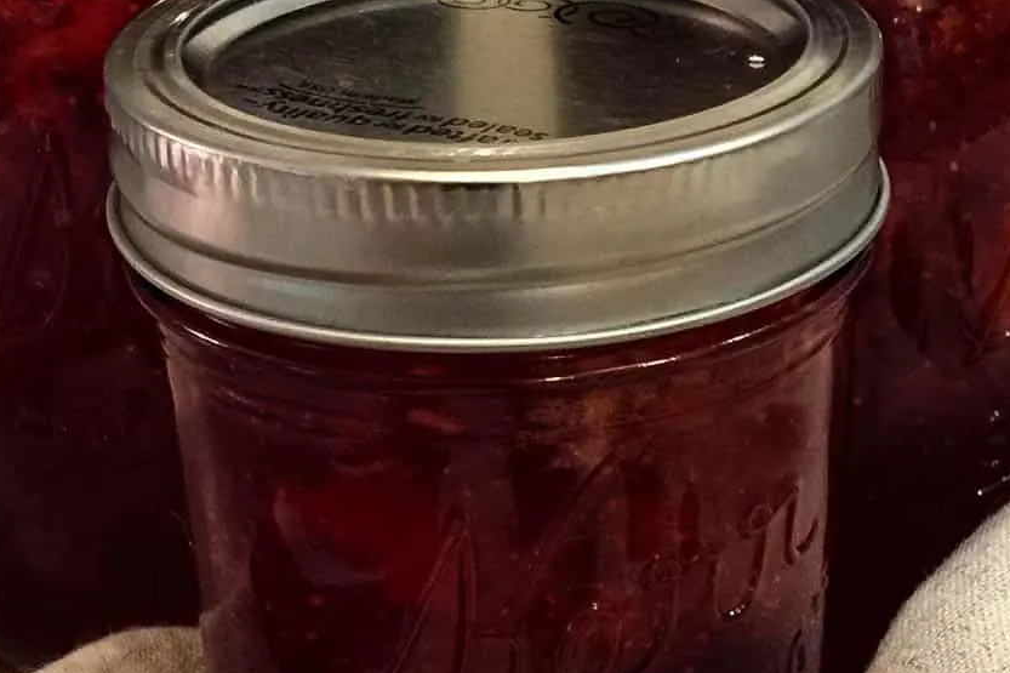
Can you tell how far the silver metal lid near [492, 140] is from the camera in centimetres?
30.2 cm
